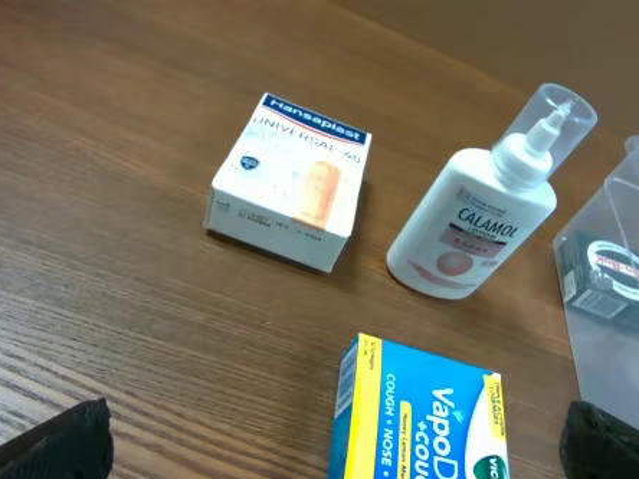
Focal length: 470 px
> Would the Calamol bottle at (487, 203) sit on the right once the photo is rotated through 180 degrees?
no
> After a horizontal flip of this frame, like a selfie preview, where would the Calamol bottle at (487, 203) appear: right or left?
left
